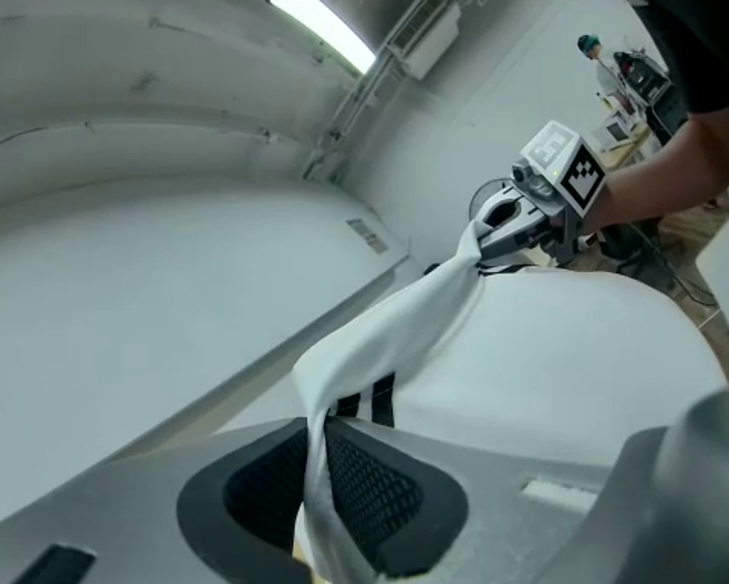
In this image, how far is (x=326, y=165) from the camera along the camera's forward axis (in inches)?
112.59

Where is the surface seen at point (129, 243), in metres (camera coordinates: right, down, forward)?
(-1.244, -0.279, 0.839)

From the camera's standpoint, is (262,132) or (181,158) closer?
(181,158)

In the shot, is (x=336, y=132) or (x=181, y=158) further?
(x=336, y=132)

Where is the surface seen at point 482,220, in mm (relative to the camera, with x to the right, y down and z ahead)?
(166, -98, 311)

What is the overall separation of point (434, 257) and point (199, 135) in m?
2.98

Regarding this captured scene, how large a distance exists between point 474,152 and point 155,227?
3298mm

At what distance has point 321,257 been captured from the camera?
1.88 metres

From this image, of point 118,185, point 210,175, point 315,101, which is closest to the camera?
point 118,185

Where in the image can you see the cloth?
[440, 320]

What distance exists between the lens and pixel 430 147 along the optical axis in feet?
8.95

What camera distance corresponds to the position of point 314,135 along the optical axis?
2448mm

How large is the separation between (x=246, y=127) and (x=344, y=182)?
191.1 centimetres

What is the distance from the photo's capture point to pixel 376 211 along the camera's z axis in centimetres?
330.6

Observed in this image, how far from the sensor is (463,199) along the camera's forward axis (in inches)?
109.88

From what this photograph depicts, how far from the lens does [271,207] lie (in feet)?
6.17

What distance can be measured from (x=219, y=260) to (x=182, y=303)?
0.39 meters

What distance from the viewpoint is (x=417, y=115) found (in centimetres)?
263.3
